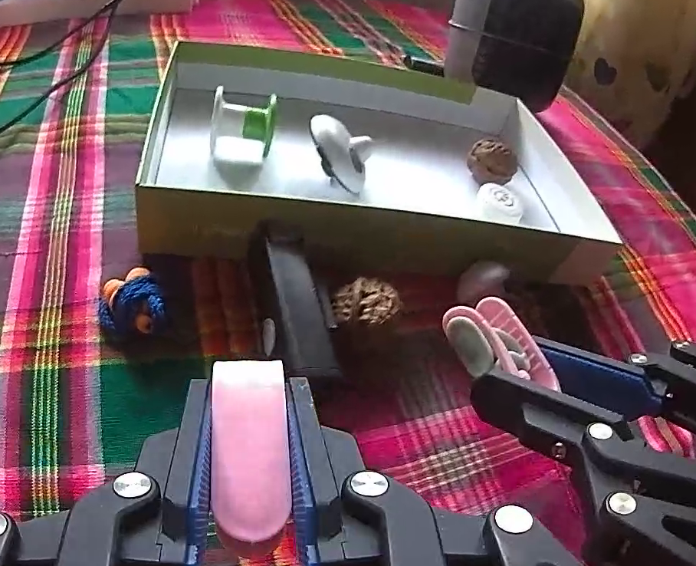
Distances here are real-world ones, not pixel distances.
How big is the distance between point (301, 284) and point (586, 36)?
83.8cm

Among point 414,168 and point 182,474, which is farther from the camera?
point 414,168

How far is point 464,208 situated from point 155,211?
0.169m

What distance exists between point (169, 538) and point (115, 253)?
139 millimetres

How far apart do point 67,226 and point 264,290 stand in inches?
3.80

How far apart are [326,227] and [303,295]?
0.122ft

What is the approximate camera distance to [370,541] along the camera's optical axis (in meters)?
0.072

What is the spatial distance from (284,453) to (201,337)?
7.8 cm

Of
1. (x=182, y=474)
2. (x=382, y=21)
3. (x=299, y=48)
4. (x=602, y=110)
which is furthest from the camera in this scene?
(x=602, y=110)

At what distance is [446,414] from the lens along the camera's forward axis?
174mm

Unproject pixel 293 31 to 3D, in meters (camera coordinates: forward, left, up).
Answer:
(0.390, 0.041, 0.230)

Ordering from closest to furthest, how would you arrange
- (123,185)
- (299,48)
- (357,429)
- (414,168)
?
(357,429)
(123,185)
(414,168)
(299,48)

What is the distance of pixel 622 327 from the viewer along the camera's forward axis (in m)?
0.240

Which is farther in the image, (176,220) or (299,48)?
(299,48)

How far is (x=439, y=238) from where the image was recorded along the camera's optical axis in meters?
0.198

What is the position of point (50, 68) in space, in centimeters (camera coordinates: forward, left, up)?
(26.2, 20.5, 15.6)

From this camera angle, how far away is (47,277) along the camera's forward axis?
159mm

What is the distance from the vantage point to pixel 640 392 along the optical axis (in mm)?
134

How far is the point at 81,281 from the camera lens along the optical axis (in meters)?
0.163

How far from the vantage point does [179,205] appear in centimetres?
16.2

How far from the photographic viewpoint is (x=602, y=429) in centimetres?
11.3

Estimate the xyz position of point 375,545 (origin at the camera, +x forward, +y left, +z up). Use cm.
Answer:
(7.1, -0.7, -4.4)

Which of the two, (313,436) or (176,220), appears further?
(176,220)
